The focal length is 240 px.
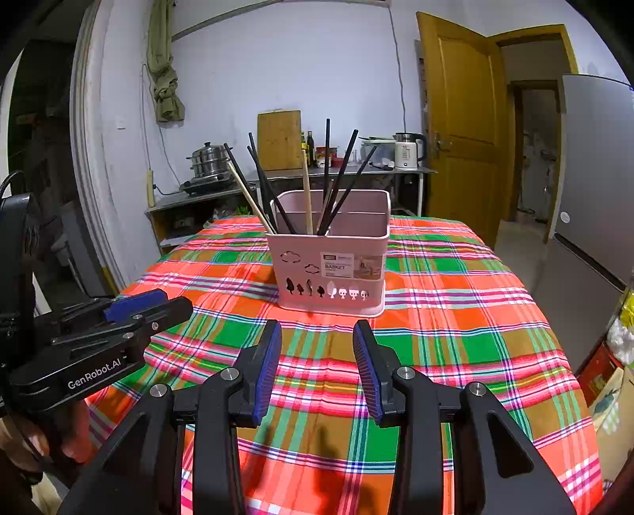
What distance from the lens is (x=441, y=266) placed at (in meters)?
0.381

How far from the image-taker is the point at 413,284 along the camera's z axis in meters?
0.350

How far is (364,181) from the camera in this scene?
1687mm

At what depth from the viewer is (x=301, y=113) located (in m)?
1.516

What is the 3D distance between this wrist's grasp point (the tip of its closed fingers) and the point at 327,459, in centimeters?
12.4

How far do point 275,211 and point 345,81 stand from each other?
67.45 inches

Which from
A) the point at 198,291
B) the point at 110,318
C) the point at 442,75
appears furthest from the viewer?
the point at 442,75

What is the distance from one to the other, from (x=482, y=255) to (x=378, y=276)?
10.88 inches

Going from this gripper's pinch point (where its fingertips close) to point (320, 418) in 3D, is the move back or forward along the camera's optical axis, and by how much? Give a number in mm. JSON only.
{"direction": "forward", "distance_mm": 60}

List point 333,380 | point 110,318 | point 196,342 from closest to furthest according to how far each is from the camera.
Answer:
point 110,318 → point 333,380 → point 196,342

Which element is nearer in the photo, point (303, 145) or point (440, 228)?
point (440, 228)

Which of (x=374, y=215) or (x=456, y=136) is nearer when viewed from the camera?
(x=374, y=215)

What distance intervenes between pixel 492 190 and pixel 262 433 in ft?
7.120

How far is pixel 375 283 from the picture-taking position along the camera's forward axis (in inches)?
11.18

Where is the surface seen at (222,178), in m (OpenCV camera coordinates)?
(-0.540, -0.510, 1.280)

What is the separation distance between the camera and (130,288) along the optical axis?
0.393 metres

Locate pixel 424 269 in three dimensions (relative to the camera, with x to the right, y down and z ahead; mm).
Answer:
(183, 6, 381)

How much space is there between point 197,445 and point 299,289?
27.2cm

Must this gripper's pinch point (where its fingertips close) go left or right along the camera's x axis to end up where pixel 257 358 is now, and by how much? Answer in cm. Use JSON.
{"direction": "left", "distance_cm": 2.4}

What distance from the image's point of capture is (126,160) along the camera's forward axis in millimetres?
991

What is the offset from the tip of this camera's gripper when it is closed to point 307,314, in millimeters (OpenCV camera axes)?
(-11, 28, 189)

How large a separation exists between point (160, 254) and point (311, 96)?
1538mm

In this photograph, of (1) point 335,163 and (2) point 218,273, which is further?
(1) point 335,163

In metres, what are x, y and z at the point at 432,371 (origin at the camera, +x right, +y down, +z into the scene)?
(0.122, 0.110, 0.216)

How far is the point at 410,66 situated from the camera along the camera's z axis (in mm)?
1332

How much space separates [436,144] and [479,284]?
1438 millimetres

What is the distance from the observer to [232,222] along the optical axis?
710mm
